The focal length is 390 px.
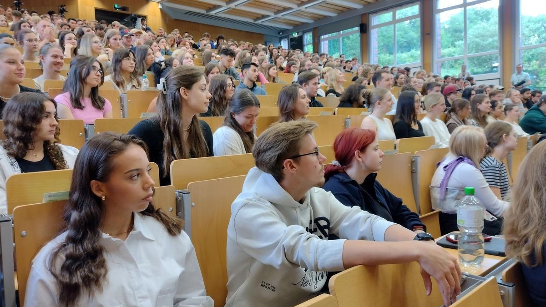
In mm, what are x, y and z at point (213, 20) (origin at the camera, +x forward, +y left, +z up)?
(15750, 2400, 5389)

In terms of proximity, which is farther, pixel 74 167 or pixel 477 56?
pixel 477 56

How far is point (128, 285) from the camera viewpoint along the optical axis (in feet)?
3.61

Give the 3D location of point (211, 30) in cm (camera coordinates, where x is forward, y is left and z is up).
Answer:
(1589, 250, 503)

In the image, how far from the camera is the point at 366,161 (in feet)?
6.15

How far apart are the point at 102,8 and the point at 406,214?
13.4 m

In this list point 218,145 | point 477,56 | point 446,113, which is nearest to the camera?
point 218,145

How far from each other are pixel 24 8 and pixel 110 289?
14.1m

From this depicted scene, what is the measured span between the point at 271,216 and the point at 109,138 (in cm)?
55

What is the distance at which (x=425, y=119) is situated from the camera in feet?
13.5

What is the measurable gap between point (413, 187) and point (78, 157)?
228cm

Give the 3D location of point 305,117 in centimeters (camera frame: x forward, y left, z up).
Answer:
(346, -28, 32)

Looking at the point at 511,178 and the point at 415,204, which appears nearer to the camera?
the point at 415,204

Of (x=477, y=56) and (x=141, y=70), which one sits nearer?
(x=141, y=70)

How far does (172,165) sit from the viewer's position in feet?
5.93

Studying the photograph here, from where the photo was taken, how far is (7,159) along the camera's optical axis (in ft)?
5.51

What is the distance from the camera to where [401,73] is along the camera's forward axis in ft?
26.7

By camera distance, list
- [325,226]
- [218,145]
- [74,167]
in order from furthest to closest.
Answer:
1. [218,145]
2. [325,226]
3. [74,167]

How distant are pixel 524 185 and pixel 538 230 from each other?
0.16 metres

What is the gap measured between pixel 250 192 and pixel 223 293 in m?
0.62

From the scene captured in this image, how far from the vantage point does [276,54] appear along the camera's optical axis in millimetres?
8750

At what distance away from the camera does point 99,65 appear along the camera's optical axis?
2.99m

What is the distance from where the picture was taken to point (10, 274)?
1088 millimetres
